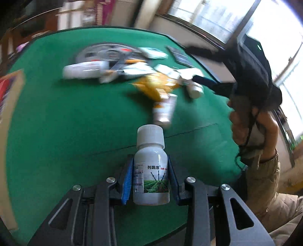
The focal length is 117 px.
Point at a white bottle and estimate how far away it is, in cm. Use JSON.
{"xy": [150, 170], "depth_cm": 9.3}
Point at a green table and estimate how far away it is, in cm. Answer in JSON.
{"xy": [56, 132], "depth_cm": 12.6}
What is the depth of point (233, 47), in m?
0.081
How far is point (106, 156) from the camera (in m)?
0.138
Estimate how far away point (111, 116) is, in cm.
17.0
